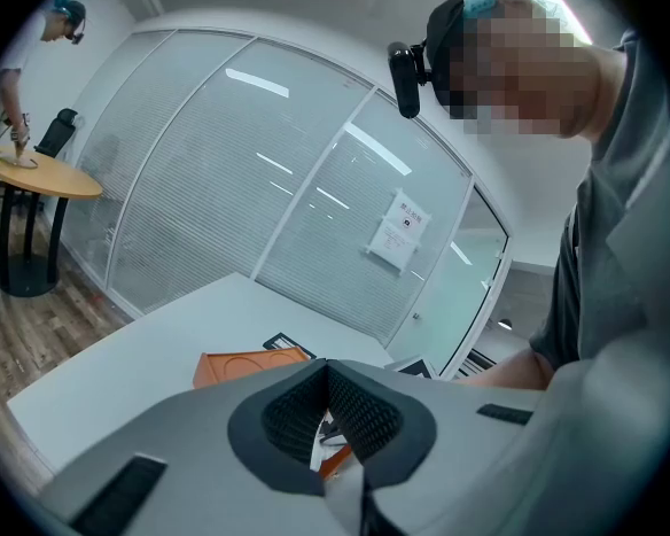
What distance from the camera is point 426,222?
1.152m

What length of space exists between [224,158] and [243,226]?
0.440m

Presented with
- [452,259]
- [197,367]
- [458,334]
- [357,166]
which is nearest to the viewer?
[197,367]

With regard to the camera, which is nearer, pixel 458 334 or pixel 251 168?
pixel 251 168

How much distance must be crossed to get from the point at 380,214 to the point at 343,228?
26.6cm

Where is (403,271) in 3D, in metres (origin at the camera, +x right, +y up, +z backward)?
(0.480, -0.024, -1.173)

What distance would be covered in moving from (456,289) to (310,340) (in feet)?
4.600

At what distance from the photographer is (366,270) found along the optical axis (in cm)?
111.2

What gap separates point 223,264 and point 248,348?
694 millimetres

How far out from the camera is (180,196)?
2.582 feet

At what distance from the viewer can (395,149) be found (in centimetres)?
102.8

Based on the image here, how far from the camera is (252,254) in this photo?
3.091 ft

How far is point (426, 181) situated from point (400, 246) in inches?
20.77

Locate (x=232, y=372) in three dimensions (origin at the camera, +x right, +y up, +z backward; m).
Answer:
(-0.175, -0.180, -0.243)

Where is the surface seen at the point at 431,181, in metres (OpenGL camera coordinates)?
(0.724, 0.641, -1.123)

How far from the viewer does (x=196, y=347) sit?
1.014 ft

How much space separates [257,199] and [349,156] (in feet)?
2.029

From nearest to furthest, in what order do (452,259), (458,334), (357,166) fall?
(357,166) < (452,259) < (458,334)

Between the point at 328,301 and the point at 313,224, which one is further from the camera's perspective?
the point at 328,301

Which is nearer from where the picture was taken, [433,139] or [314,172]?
[314,172]

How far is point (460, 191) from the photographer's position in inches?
47.03

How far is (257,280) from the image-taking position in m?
0.973

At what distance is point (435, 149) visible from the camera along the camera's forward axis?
1.095 m
